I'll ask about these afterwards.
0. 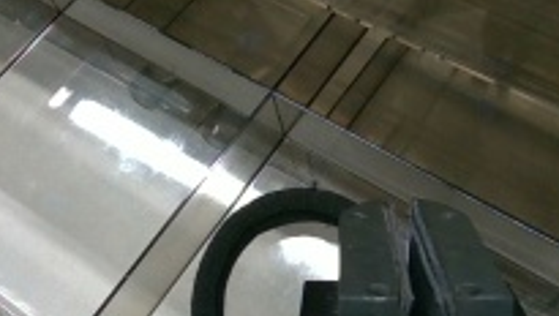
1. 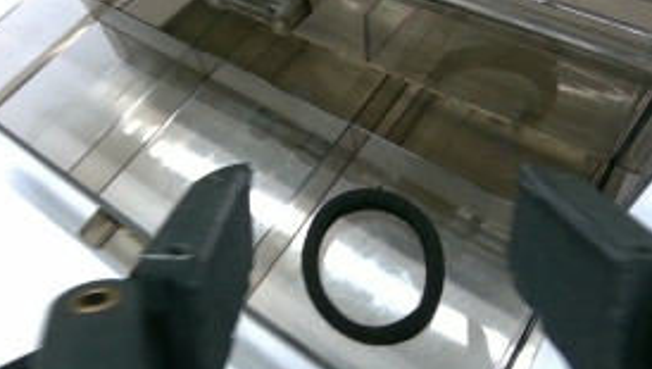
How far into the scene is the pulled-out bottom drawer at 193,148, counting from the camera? 23.6 centimetres
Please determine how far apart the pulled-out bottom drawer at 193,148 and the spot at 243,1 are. 10.0 centimetres
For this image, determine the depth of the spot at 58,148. 24.6 centimetres
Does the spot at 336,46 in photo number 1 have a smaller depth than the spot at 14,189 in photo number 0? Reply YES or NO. YES
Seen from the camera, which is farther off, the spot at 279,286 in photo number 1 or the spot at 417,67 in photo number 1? the spot at 279,286 in photo number 1
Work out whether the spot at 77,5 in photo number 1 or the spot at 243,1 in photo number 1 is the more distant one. the spot at 77,5 in photo number 1
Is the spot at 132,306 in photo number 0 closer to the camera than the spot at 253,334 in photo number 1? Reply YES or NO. YES
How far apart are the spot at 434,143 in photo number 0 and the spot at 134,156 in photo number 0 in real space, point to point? 8.9 centimetres
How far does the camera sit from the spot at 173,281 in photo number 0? 16.2 centimetres
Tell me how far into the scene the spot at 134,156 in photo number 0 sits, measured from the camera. 18.4 centimetres
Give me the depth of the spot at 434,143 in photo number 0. 17.2 centimetres
